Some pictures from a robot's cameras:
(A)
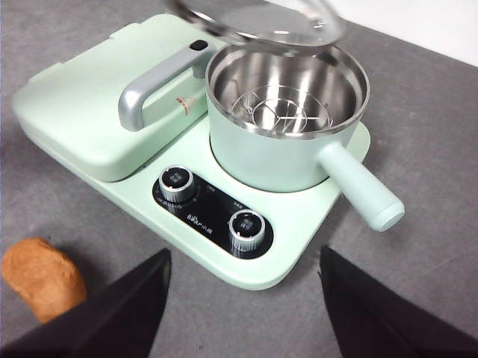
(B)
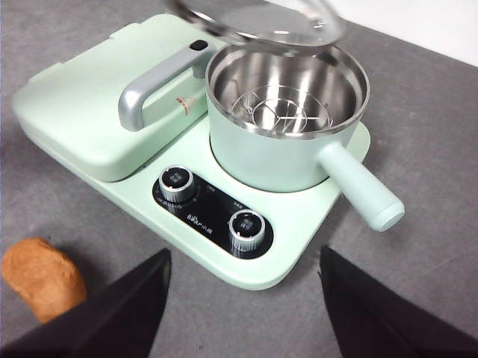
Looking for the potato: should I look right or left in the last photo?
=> left
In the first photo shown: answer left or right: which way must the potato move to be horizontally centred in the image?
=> right
